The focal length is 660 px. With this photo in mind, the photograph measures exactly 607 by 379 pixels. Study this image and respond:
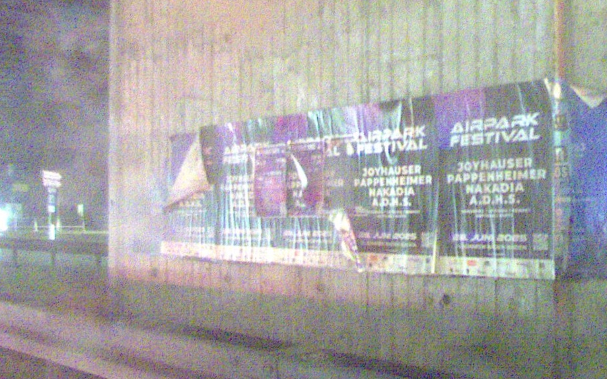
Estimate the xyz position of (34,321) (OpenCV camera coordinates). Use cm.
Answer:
(-333, 162, 868)

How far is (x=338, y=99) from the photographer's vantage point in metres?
3.53

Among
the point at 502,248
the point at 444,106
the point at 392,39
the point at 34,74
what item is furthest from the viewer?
the point at 34,74

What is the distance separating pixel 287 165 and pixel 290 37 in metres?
0.71

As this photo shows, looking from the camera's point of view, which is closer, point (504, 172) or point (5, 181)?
point (504, 172)

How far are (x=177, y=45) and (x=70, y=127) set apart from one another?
1.15m

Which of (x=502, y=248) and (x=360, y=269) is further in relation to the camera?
(x=360, y=269)

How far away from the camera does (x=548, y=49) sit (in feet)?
8.78

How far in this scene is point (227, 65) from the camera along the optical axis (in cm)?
425

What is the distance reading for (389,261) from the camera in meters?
3.23

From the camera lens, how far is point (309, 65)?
146 inches

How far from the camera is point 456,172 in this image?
117 inches

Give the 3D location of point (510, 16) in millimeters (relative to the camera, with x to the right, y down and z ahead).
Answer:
(911, -739, 2818)

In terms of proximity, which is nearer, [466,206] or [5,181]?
[466,206]

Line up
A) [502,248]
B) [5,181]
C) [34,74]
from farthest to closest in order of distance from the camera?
[5,181] → [34,74] → [502,248]

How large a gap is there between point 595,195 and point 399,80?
3.67 feet

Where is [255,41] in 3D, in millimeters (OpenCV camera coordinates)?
(-275, -866, 4049)

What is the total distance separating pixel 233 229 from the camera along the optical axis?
416 centimetres

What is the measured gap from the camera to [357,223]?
134 inches

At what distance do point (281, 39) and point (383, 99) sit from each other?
34.5 inches

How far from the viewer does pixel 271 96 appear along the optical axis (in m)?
3.90

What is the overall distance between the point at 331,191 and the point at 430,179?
0.64 m

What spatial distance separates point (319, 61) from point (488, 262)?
4.83 feet
